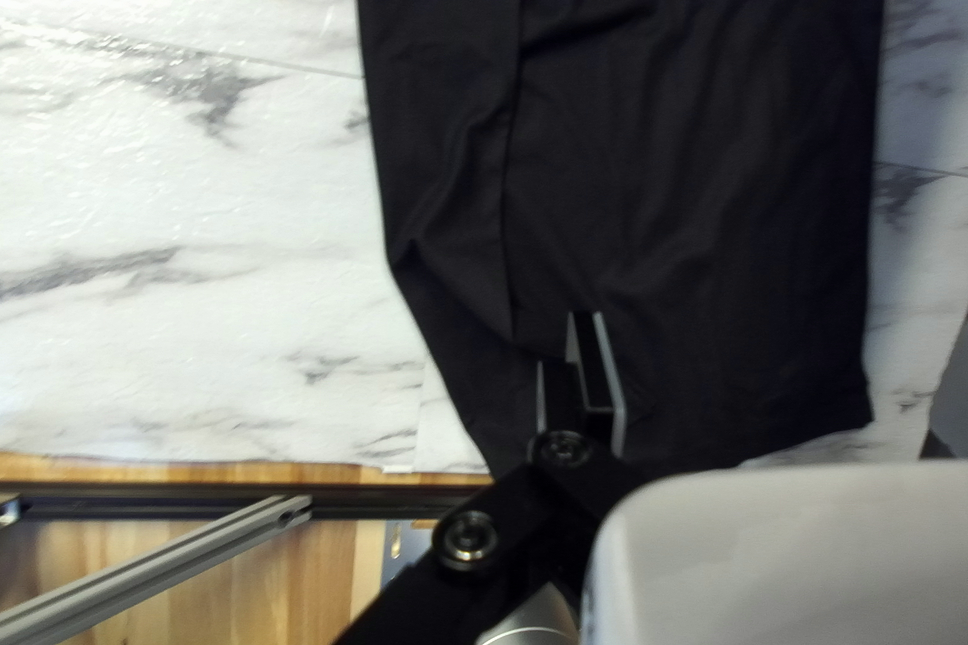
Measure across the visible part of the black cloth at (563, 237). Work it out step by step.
Physical span ~ 37.6 cm
Edges: (385, 237), (867, 237)
Span in pixels = 867 - 385 = 482 px
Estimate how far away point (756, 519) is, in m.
0.073
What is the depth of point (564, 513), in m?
0.101
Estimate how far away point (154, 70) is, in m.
0.382
